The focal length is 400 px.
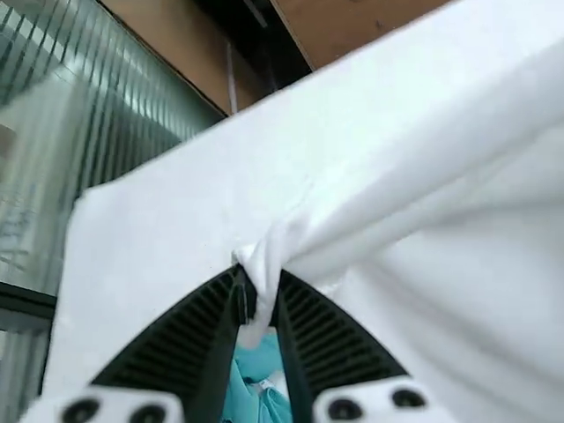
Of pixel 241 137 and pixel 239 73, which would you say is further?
pixel 239 73

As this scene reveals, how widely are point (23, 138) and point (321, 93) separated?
72.1cm

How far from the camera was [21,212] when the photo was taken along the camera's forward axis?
0.793 m

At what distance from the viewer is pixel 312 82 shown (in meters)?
0.537

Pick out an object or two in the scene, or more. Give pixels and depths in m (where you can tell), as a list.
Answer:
- teal cloth (251, 379): 0.359 m
- white shirt (423, 176)

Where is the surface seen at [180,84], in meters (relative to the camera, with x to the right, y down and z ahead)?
(-0.415, -0.514, 1.609)

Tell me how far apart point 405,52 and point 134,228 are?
16.95 inches

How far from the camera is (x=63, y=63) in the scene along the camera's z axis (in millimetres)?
1085

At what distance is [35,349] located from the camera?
575 mm

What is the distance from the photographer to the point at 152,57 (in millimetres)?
1489

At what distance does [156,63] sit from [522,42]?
4.474ft

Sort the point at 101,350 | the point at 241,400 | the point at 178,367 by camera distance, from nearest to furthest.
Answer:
the point at 178,367 < the point at 241,400 < the point at 101,350

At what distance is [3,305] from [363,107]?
51.8 centimetres

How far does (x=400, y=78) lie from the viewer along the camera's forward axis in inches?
18.42

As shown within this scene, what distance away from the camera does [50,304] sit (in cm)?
57.3

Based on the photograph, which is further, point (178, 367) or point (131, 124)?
point (131, 124)

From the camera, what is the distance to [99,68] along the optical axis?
1212 millimetres

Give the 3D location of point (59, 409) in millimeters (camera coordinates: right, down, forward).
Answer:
(-38, 34, 68)
